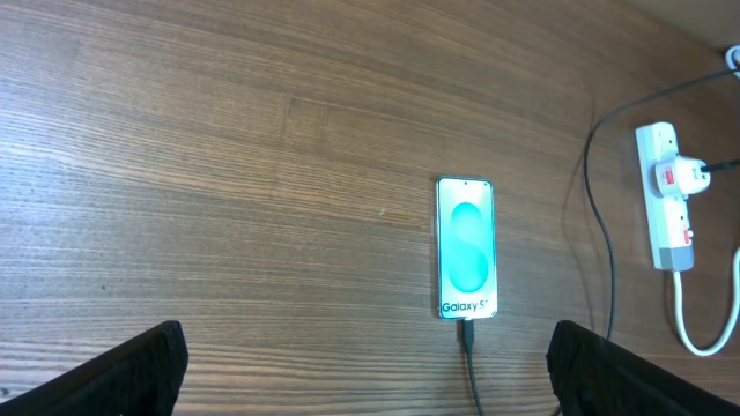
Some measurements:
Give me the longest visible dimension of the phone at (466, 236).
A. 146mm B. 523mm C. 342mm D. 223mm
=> A.
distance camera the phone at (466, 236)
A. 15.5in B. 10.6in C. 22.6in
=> A.
